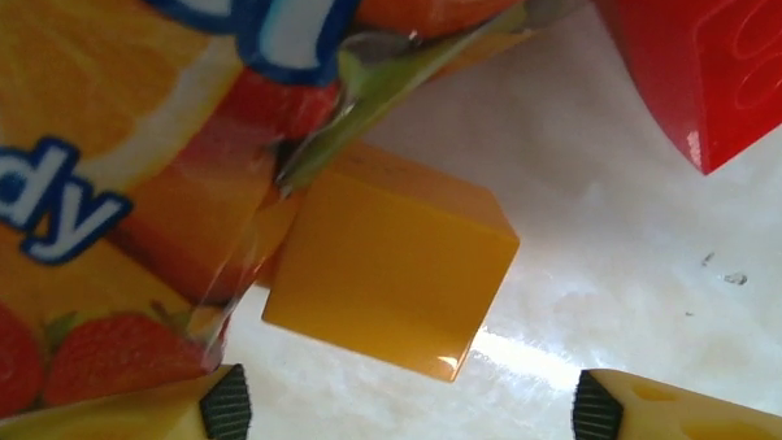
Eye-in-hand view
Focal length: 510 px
**In the image, to move the yellow-orange brick located at (382, 274) to the red brick located at (729, 31), is the direction down or up?**
Up

**which direction does the red brick located at (729, 31) need to go to line up with the gripper, right or left as seen in the picture?**
Left

**Which side should the gripper move toward to decrease its distance from the candy bag located at (142, 85)?**
Left

**To be placed on the candy bag located at (142, 85), does the yellow-orange brick located at (382, 274) have to go down or up in the frame?**
Up

**The yellow-orange brick located at (382, 274) is where the candy bag located at (142, 85) has to end up. Which way does it move, left or right?**
Right

**If the gripper picked up the yellow-orange brick located at (382, 274), would it bring it closer to the camera or farther from the camera to place it at the candy bag located at (142, 85)?**
Closer

**Does the candy bag located at (142, 85) lie farther from the camera than the red brick located at (729, 31), or closer to it?**
Closer

